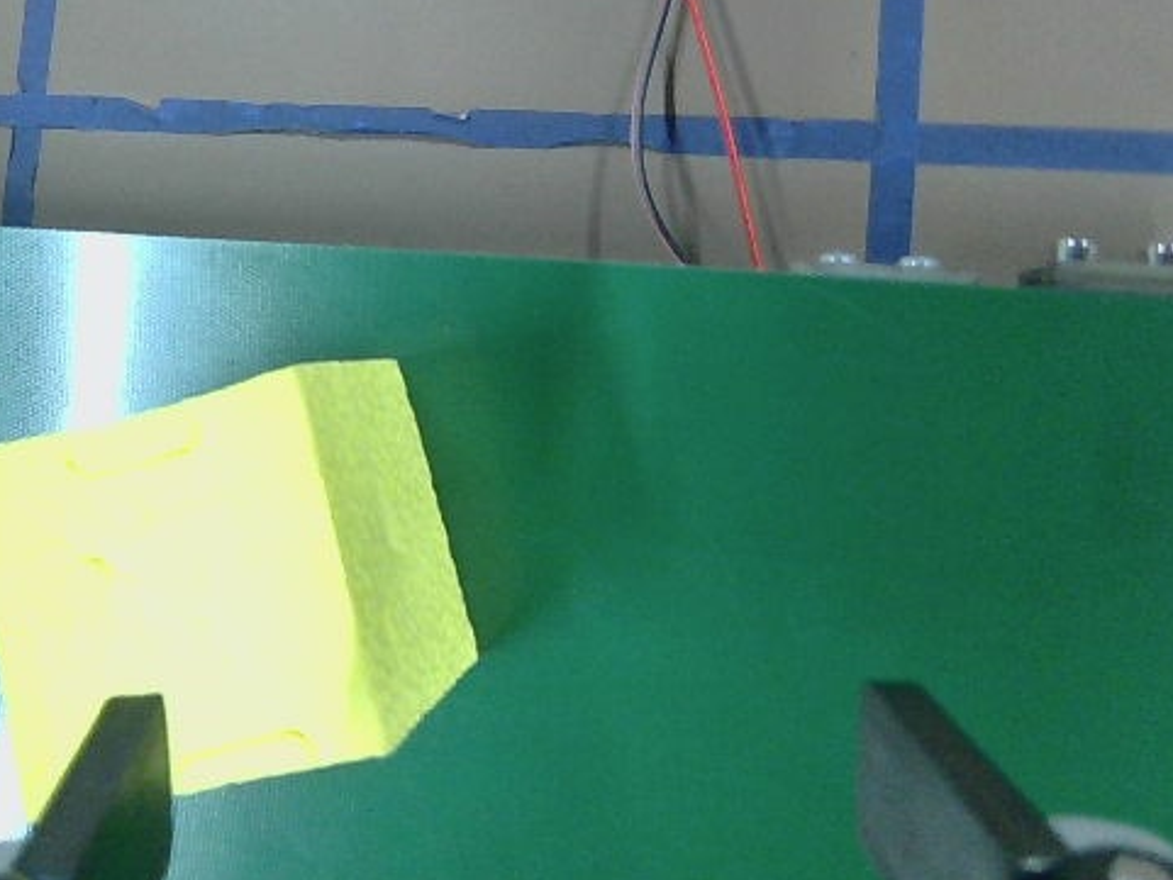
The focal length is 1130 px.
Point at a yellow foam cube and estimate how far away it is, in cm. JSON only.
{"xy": [220, 578], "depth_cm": 16.9}
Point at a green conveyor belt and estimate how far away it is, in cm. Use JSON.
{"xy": [808, 503], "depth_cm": 20.3}
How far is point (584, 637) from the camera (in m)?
0.209
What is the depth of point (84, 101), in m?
0.328
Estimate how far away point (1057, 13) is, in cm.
27.0
